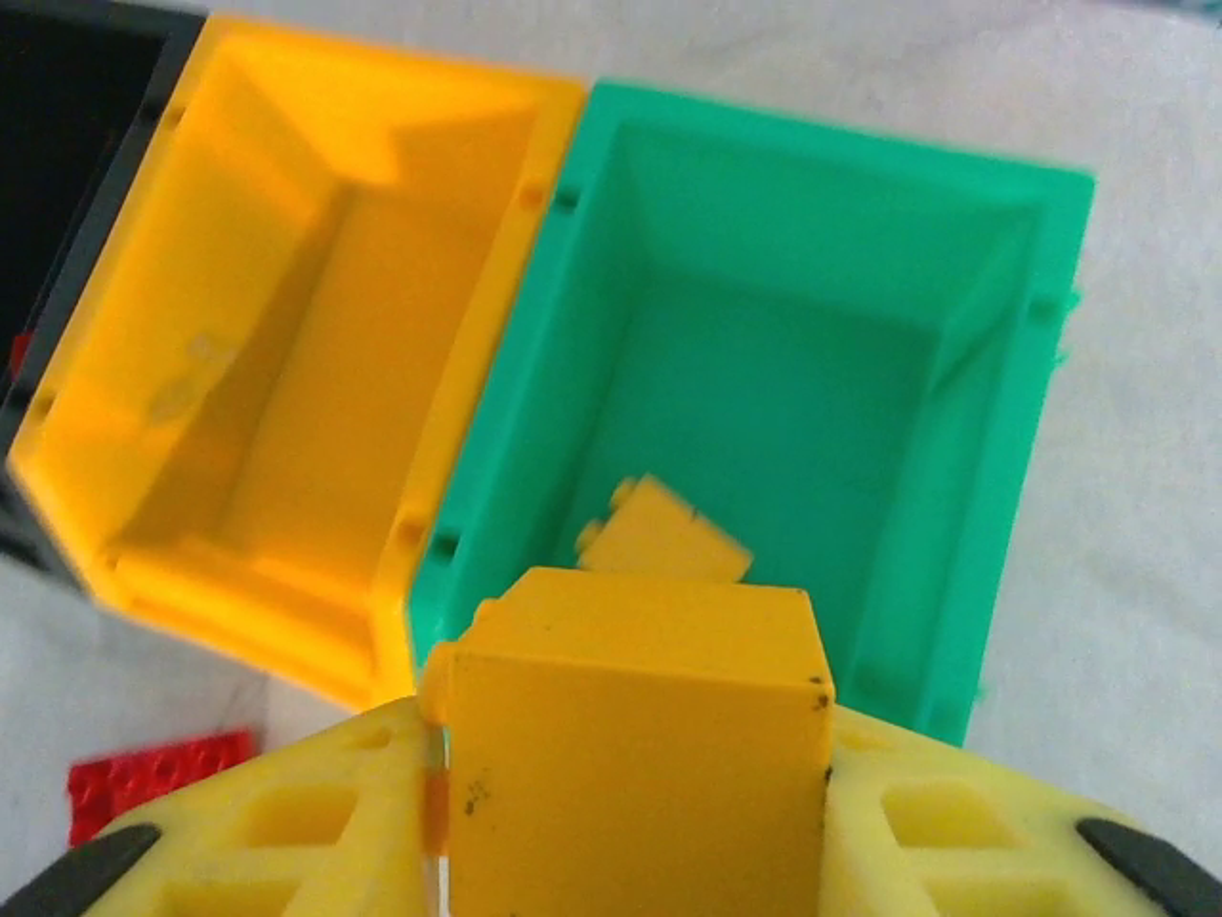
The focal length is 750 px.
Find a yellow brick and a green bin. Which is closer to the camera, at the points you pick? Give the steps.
Yellow brick: pixel (631, 767), depth ≈ 7.1 cm
Green bin: pixel (955, 384), depth ≈ 20.4 cm
Depths: 7.1 < 20.4
Closer: yellow brick
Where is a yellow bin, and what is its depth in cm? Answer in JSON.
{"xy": [287, 384], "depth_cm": 27.5}
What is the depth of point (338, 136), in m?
0.246
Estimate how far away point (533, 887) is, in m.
0.073
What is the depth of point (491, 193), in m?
0.249
